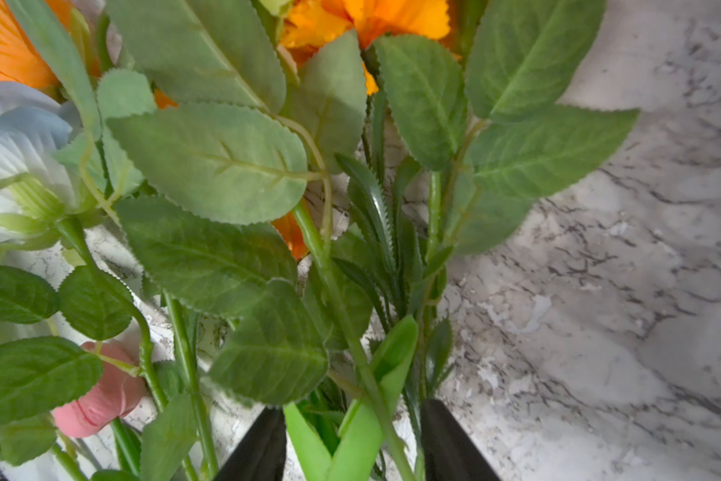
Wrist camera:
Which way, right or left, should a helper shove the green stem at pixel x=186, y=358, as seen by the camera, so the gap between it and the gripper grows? left
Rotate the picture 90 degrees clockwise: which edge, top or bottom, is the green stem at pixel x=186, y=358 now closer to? top
